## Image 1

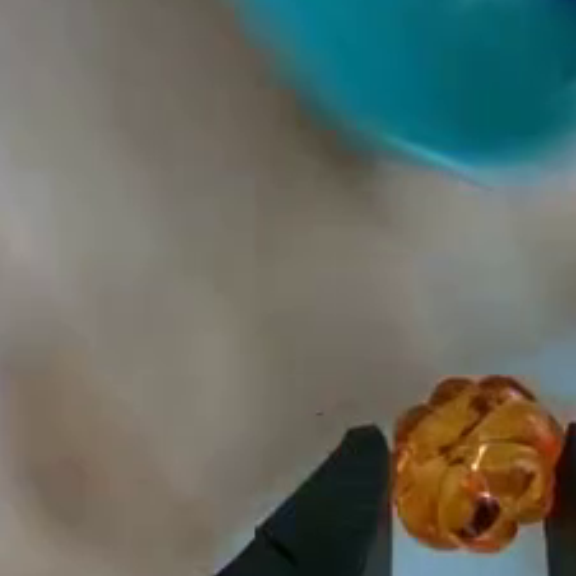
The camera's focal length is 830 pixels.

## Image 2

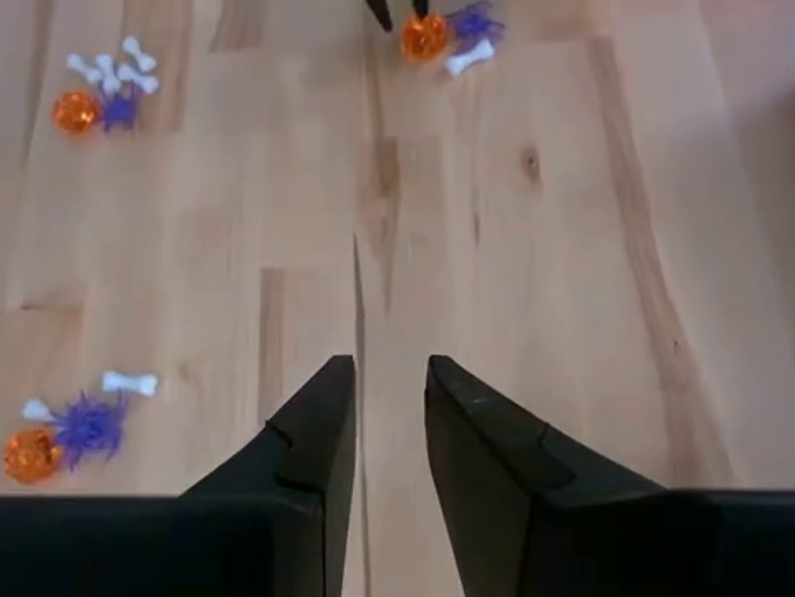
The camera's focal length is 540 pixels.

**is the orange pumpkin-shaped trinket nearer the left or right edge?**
left

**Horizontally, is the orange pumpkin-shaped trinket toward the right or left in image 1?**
right

